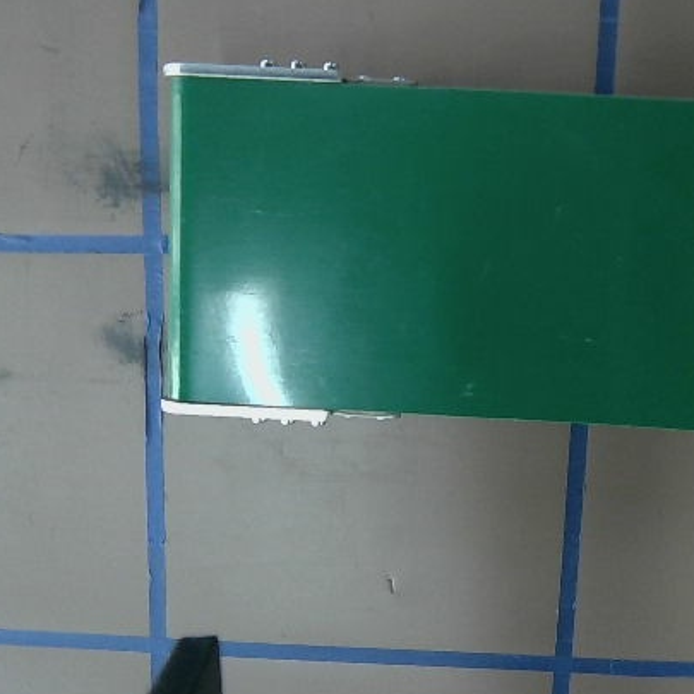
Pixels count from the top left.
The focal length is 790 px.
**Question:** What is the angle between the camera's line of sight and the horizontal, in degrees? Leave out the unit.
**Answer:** 80

